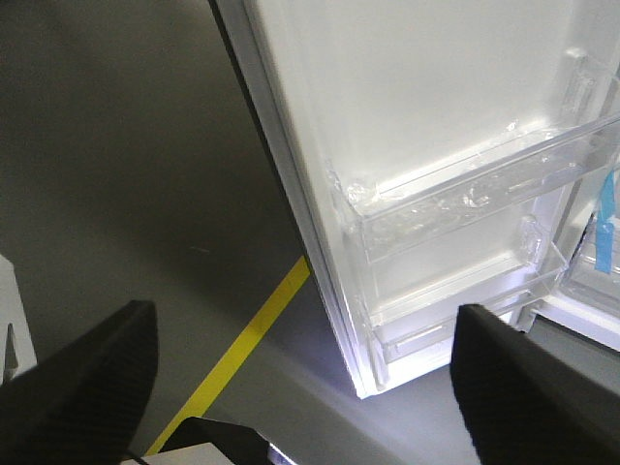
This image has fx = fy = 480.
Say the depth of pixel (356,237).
~18.5 in

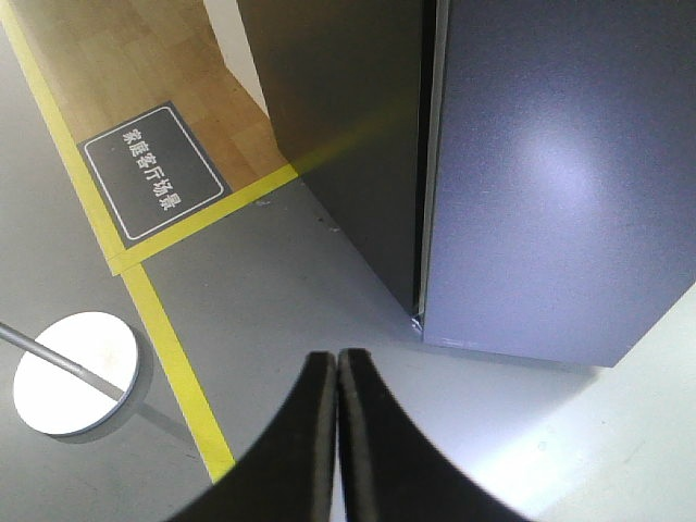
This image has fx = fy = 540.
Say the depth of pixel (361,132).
~32.8 in

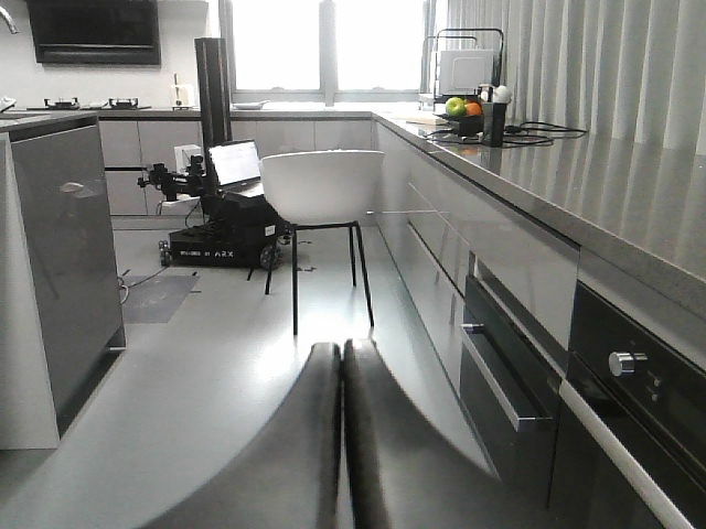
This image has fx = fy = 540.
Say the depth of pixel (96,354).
~76.0 in

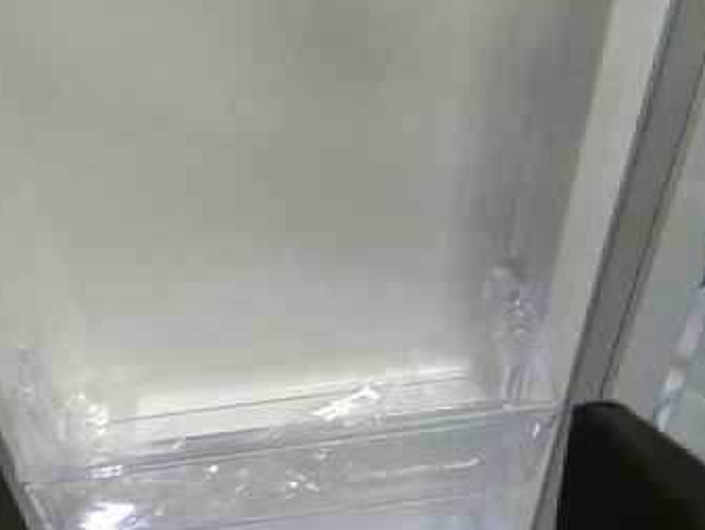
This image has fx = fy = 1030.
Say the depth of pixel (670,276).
~22.2 in

